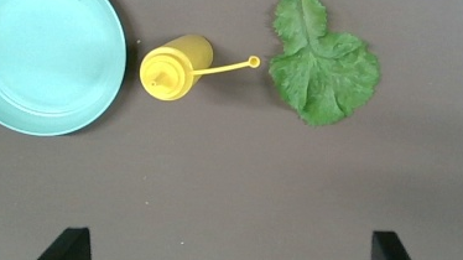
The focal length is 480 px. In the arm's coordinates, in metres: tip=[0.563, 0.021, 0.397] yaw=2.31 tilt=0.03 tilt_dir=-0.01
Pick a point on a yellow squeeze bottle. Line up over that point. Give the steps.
Yellow squeeze bottle: at (177, 65)
Where the gripper would land: (260, 72)
Error right in the image ≈ -0.066 m
Error up in the image ≈ 0.029 m
Image right, in the arm's axes = (cos(yaw), sin(yaw)) = (cos(2.31), sin(2.31)) = (-0.674, 0.739)
Image up, in the arm's axes = (-sin(yaw), cos(yaw)) = (-0.739, -0.674)
Move = error right * image right + error up * image up = -0.066 * (-0.674, 0.739) + 0.029 * (-0.739, -0.674) = (0.023, -0.068) m
Target = tip + move = (0.563, 0.021) + (0.023, -0.068) = (0.586, -0.047) m
Length of the move = sqrt(0.023^2 + (-0.068)^2) = 0.072 m
Lined up already (within 0.02 m)? 0.072 >= 0.02, so no
